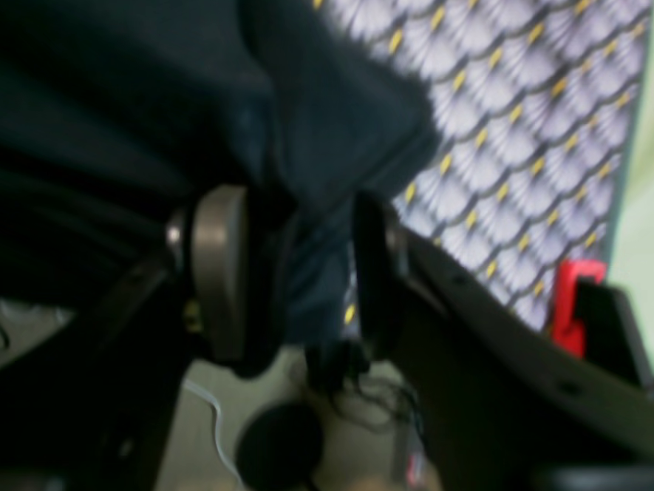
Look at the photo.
<question>Pick the nearer of the point at <130, 97> and the point at <606, 271>.</question>
<answer>point at <130, 97></answer>
<question>Does the point at <607, 12> or the point at <85, 254> sit farther from the camera?</question>
<answer>point at <607, 12></answer>
<question>Need depth of the point at <625, 82> from the camera. Give it in mm.</question>
<answer>262</answer>
<question>I need to know if the point at <448, 87> is closer than 90 millimeters to the camera. (yes/no)</question>
<answer>no</answer>
<question>Camera-to-point at <644, 46> range, in mm?</question>
<answer>267</answer>
<question>Report the point-to-point distance between the point at <644, 46> and the point at <607, 12>. Give it in mm.</question>
<answer>41</answer>
<question>Please determine how far apart the point at <448, 87> and the point at <625, 82> are. Give it in mm.</question>
<answer>142</answer>
